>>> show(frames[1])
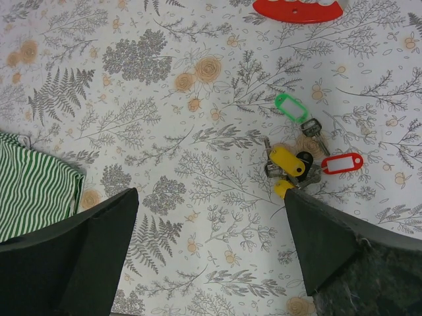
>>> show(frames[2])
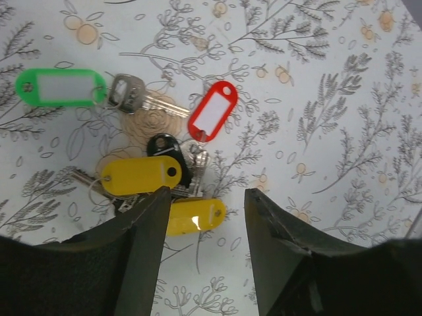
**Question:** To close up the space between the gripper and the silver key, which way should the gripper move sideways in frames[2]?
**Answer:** Left.

